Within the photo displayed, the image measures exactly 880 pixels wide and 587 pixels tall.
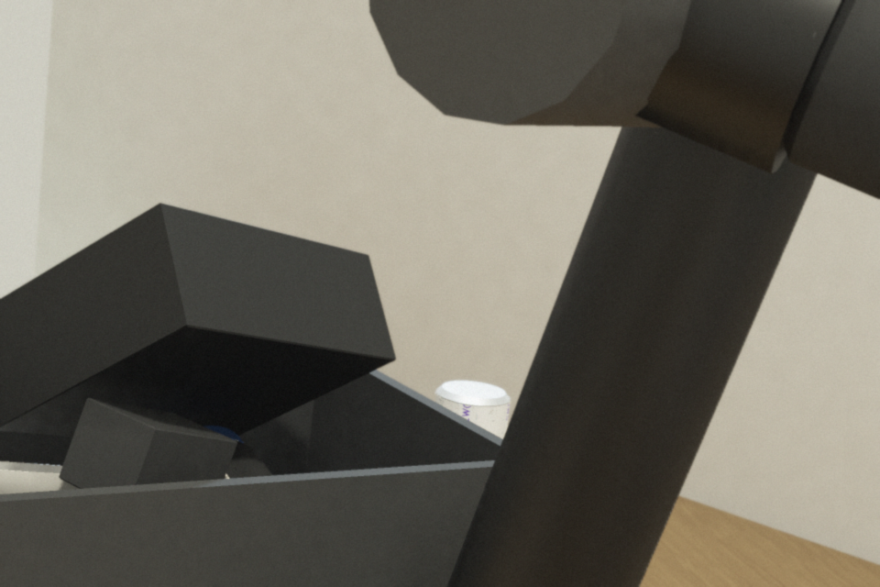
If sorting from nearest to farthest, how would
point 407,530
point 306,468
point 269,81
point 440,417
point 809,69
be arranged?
point 809,69, point 407,530, point 440,417, point 306,468, point 269,81

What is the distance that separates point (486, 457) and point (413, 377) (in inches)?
161.82

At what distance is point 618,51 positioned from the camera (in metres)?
0.405

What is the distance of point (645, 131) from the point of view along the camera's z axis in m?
0.551

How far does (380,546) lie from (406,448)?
6.09 inches

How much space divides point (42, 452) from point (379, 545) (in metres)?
0.269

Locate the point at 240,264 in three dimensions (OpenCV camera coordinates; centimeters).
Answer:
(-10.3, -1.5, 82.4)

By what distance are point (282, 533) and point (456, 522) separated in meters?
0.099

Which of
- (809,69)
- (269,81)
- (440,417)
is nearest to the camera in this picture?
(809,69)

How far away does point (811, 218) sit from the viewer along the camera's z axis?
4044 millimetres

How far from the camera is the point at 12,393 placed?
834mm

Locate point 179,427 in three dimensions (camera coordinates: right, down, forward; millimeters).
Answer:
(-135, 69, 821)

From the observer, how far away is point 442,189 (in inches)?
190.93

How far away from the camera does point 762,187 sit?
0.540 metres

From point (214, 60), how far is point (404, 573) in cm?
483.5

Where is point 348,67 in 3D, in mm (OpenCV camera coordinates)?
(-292, -722, 5072)

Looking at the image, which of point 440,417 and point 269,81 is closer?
point 440,417

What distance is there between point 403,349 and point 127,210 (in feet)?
4.695

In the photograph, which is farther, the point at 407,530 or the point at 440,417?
the point at 440,417

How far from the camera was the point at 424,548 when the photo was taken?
814 millimetres

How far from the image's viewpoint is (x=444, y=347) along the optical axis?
4890 millimetres

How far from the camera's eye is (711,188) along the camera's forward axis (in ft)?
1.770
